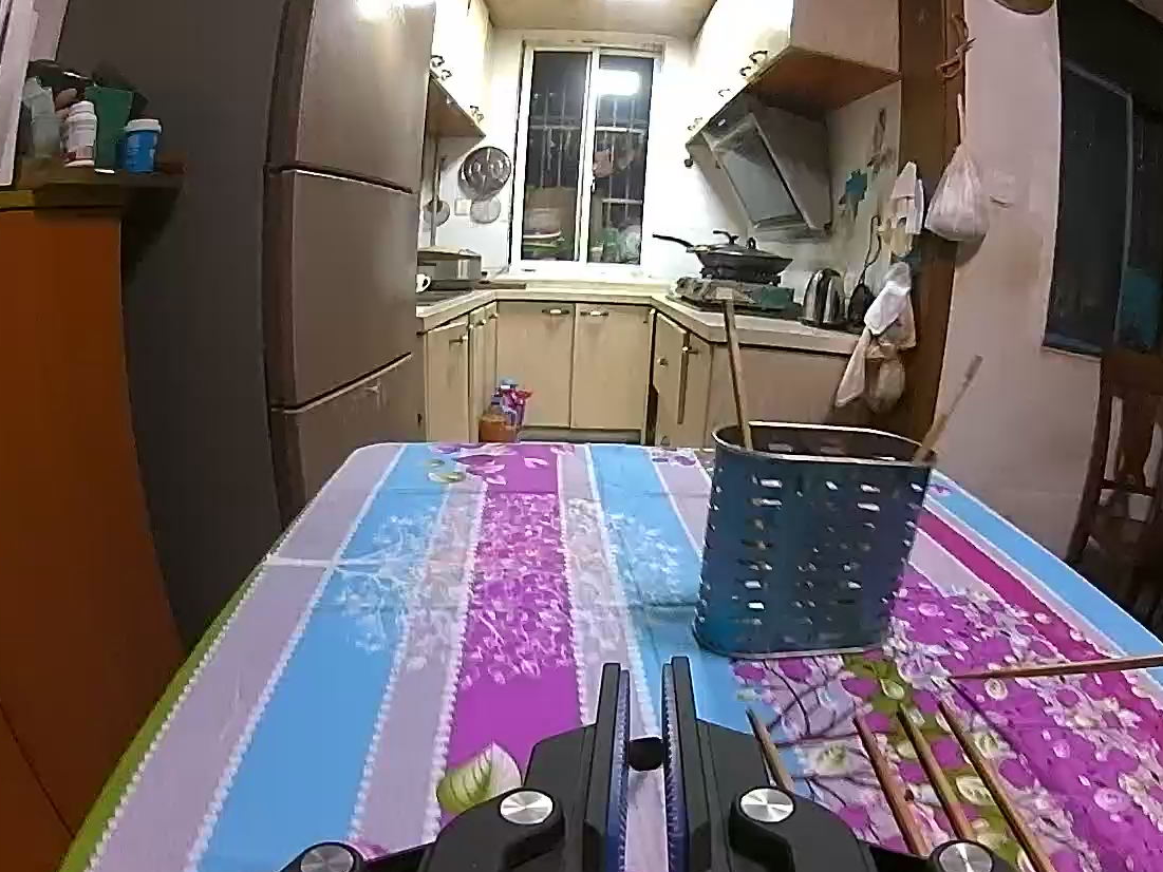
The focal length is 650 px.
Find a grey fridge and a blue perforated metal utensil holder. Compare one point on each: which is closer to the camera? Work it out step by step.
Grey fridge: at (282, 348), depth ≈ 81.7 cm
Blue perforated metal utensil holder: at (810, 515), depth ≈ 39.0 cm
Comparison: 39.0 < 81.7
Closer: blue perforated metal utensil holder
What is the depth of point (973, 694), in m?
0.393
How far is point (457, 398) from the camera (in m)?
2.269
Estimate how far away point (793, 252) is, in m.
2.595
